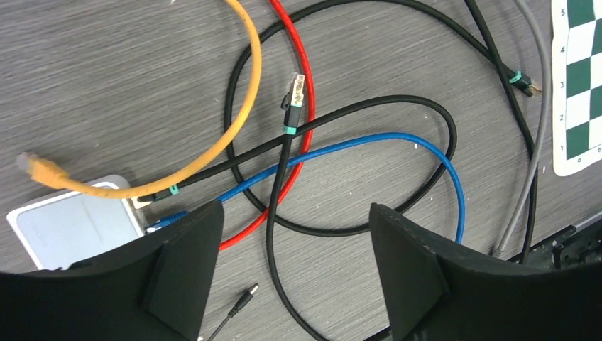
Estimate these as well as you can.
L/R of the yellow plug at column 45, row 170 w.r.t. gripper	Left
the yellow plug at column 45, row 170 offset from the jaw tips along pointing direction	44 millimeters
